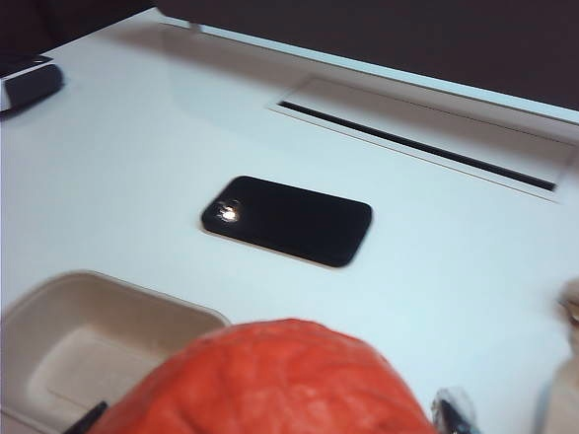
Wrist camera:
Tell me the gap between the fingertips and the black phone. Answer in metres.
0.337 m

